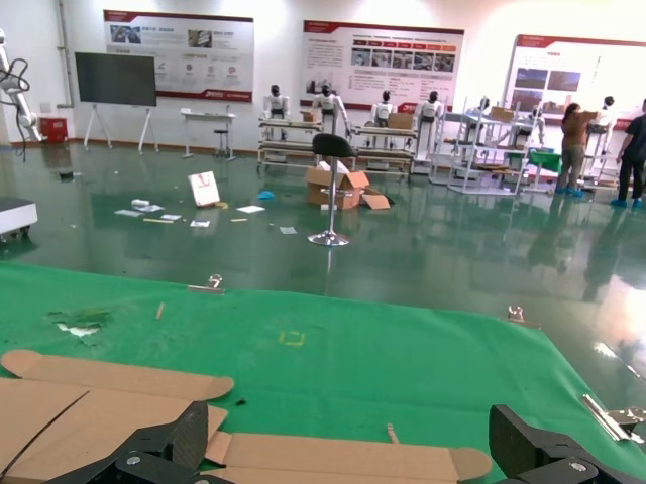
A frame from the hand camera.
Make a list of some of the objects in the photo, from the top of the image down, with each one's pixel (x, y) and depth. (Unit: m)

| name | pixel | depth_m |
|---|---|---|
| wall poster board | [205, 56] | 5.035 |
| wall poster board | [358, 62] | 4.885 |
| wall poster board | [550, 73] | 4.501 |
| black display screen | [102, 78] | 5.247 |
| humanoid robot | [330, 104] | 4.932 |
| humanoid robot | [276, 105] | 5.119 |
| humanoid robot | [381, 111] | 5.013 |
| humanoid robot | [426, 112] | 4.949 |
| small white desk | [227, 118] | 5.344 |
| humanoid robot | [605, 126] | 4.406 |
| red box | [55, 130] | 5.530 |
| metal rack | [266, 145] | 5.234 |
| metal rack | [403, 157] | 5.139 |
| metal rack | [479, 164] | 4.957 |
| open cardboard box | [349, 186] | 4.000 |
| open cardboard box | [118, 400] | 0.464 |
| flattened cardboard box | [248, 458] | 0.406 |

